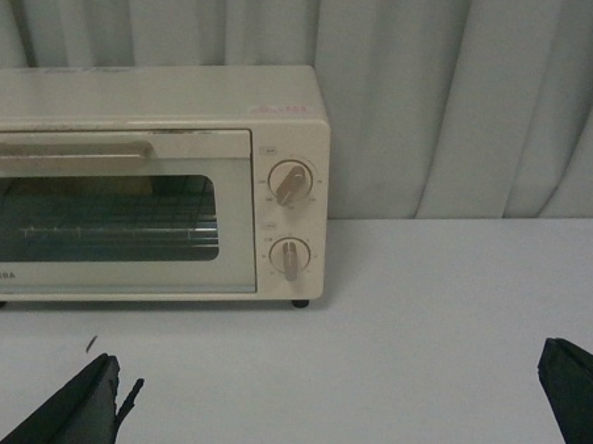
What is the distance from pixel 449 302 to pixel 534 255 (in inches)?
6.62

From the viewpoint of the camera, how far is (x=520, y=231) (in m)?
0.690

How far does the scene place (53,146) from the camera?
396 millimetres

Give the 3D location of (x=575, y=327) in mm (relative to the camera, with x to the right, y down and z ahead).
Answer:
(273, 104, 524)

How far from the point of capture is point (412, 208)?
2.055 ft

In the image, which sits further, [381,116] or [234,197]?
[381,116]

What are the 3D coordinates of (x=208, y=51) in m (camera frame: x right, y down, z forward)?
(-0.089, -0.172, 0.530)

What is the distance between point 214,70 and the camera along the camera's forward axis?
1.739 feet

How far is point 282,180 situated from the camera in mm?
423

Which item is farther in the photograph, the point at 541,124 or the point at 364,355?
the point at 541,124

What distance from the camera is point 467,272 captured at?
0.617 metres

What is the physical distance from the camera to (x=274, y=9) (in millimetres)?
513

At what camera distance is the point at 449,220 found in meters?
0.691

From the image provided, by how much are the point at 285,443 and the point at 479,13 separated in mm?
443

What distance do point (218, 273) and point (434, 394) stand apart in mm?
209

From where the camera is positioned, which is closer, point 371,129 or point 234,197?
point 234,197

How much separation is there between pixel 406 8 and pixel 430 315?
0.996 ft

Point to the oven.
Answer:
(115, 188)
